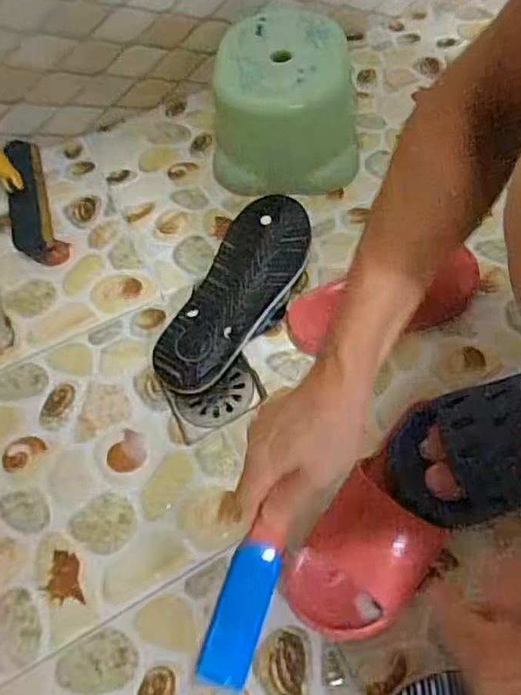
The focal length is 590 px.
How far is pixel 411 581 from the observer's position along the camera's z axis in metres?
0.54

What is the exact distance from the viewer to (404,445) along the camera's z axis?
1.867 feet

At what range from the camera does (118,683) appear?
55.8cm

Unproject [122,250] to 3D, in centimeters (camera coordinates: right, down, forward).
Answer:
(-18.1, -13.2, 78.5)

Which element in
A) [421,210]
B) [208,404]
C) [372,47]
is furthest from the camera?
[372,47]

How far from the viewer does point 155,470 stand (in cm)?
63.7

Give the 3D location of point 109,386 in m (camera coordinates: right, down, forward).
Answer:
(-0.166, 0.038, 0.692)

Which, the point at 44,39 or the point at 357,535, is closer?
the point at 357,535

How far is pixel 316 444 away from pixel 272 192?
0.44 metres

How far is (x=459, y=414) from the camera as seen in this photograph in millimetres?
577

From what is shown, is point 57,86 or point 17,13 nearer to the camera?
point 17,13

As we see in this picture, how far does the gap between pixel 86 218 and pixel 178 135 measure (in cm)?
18.8

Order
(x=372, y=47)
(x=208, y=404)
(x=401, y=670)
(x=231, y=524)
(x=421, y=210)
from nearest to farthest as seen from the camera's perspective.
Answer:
(x=421, y=210), (x=401, y=670), (x=231, y=524), (x=208, y=404), (x=372, y=47)

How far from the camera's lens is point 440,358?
2.118 ft

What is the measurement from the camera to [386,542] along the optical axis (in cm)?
54.8

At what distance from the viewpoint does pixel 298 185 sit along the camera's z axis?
76.7cm

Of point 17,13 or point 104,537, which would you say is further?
point 17,13

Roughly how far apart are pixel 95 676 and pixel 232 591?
189 mm

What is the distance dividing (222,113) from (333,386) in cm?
49.0

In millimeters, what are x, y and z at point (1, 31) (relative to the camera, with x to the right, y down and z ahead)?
(-334, -407, 731)

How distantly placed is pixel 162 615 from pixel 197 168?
557 mm

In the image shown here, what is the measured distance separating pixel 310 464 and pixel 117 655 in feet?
0.91

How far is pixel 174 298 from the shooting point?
2.417 ft
